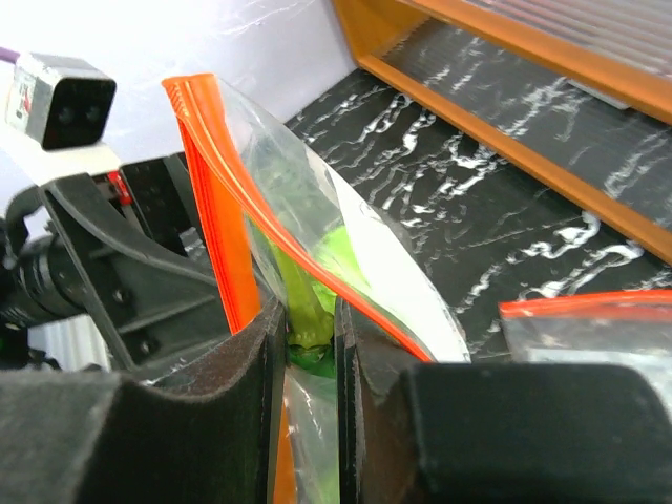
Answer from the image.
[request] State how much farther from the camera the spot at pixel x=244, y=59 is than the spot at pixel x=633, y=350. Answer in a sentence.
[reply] Seen from the camera, the spot at pixel x=244, y=59 lies further off than the spot at pixel x=633, y=350 by about 204 mm.
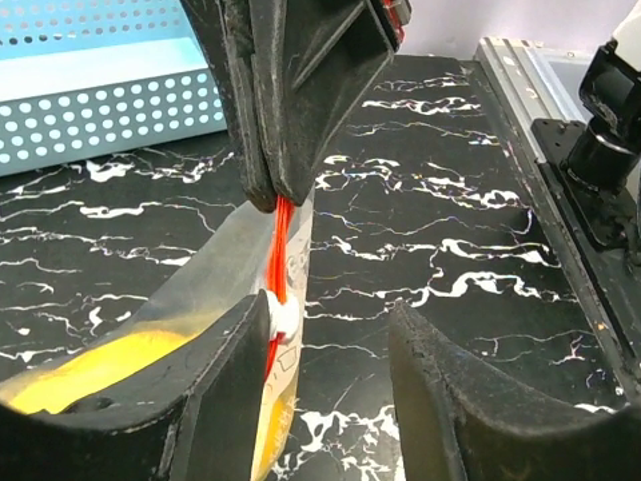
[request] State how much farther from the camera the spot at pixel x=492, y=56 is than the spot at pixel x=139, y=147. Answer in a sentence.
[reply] Seen from the camera, the spot at pixel x=492, y=56 lies further off than the spot at pixel x=139, y=147 by about 205 mm.
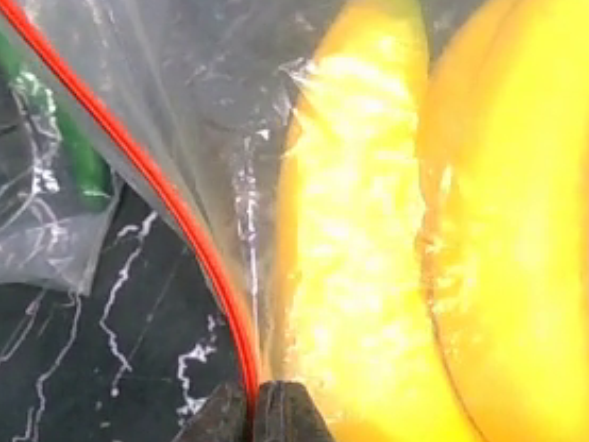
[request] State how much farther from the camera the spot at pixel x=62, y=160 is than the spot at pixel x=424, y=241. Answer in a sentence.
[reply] Seen from the camera, the spot at pixel x=62, y=160 lies further off than the spot at pixel x=424, y=241 by about 74 mm.
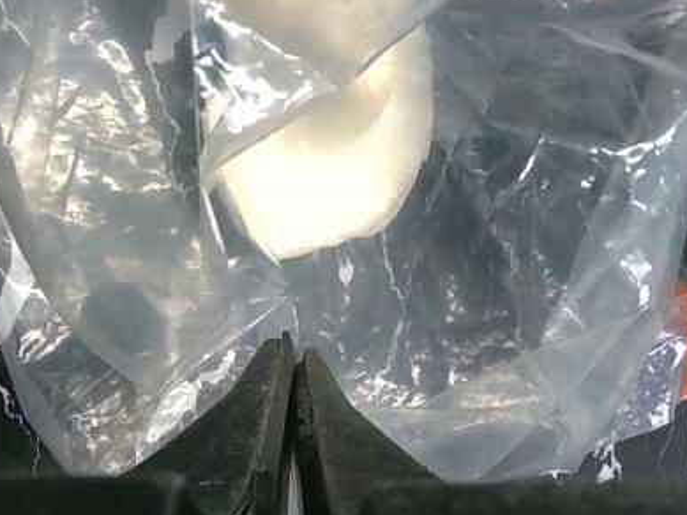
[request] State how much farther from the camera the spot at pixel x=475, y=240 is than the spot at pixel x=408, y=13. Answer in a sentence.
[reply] Seen from the camera, the spot at pixel x=475, y=240 lies further off than the spot at pixel x=408, y=13 by about 32 mm.
